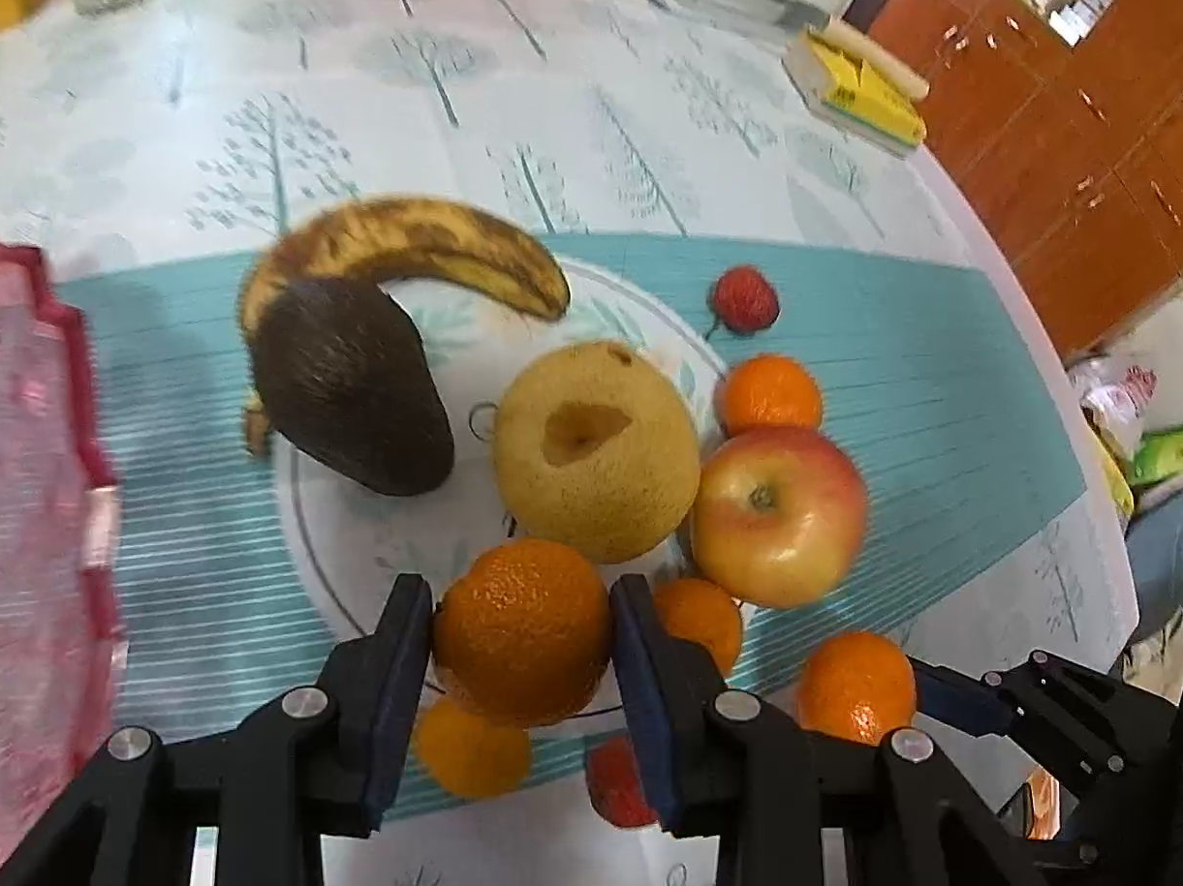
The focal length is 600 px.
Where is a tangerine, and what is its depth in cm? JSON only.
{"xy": [525, 631], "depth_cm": 10.7}
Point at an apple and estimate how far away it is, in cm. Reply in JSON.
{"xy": [779, 518], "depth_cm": 18.0}
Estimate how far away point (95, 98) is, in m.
0.26
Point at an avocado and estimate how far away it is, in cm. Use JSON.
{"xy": [351, 387], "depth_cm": 17.1}
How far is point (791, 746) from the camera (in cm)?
6.7
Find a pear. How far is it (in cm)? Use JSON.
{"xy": [598, 455], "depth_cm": 17.3}
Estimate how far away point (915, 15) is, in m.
1.29
